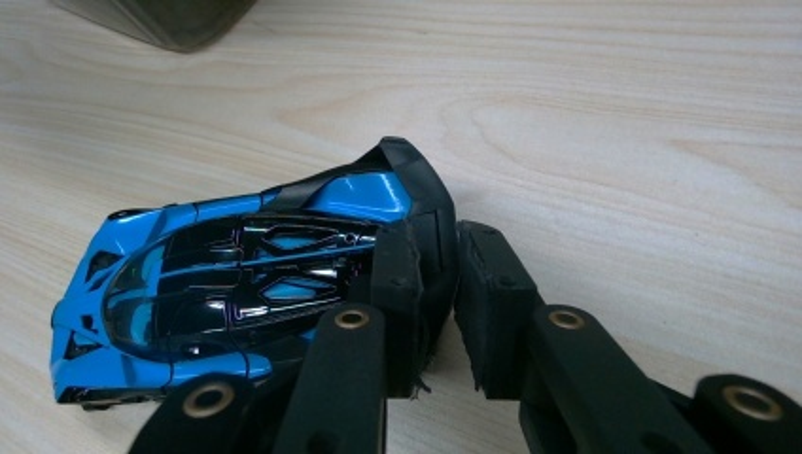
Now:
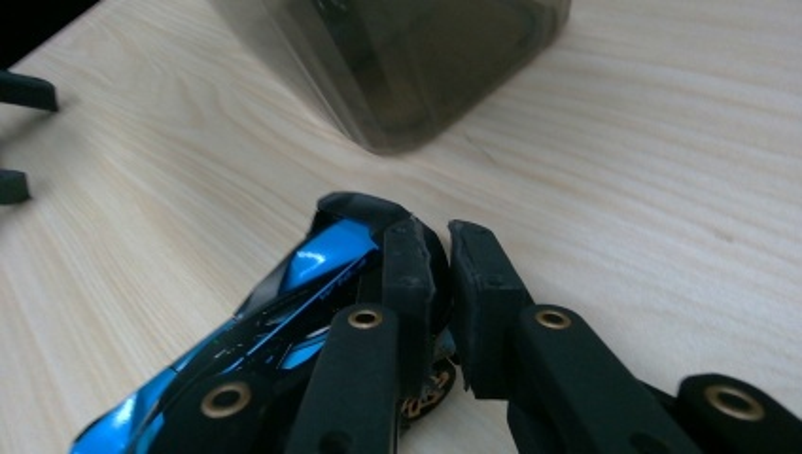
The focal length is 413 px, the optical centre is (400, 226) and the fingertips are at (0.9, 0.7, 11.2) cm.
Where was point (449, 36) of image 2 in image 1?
out of view
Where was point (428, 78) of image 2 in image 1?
out of view
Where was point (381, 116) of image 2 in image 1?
[184, 23]
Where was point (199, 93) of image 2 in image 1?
[13, 51]
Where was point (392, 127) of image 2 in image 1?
[195, 28]
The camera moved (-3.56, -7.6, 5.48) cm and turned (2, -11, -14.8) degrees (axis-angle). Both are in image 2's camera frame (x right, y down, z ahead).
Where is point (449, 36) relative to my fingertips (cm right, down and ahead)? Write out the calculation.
In image 1: out of view, so can't triangulate
Estimated depth ≈ 15.2 cm
Right of the camera = (x − centre x) × depth ÷ focal length = (449 − 400) × 15.2 ÷ 413 = 1.8 cm
Down from the camera = (y − centre y) × depth ÷ focal length = (36 − 226) × 15.2 ÷ 413 = -7.0 cm
Offset = (right, down, depth) − fingertips = (1.8, -7.0, 15.2) − (0.9, 0.7, 11.2) = (0.9, -7.7, 4.0) cm
If I closed now, would that point be between the fingertips? no
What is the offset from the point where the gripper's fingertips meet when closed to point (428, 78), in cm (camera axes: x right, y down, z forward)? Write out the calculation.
In image 1: out of view, so can't triangulate
Estimated depth ≈ 15.9 cm
Right of the camera = (x − centre x) × depth ÷ focal length = (428 − 400) × 15.9 ÷ 413 = 1.1 cm
Down from the camera = (y − centre y) × depth ÷ focal length = (78 − 226) × 15.9 ÷ 413 = -5.7 cm
Offset = (right, down, depth) − fingertips = (1.1, -5.7, 15.9) − (0.9, 0.7, 11.2) = (0.2, -6.4, 4.7) cm
If I closed now, would that point be between the fingertips? no
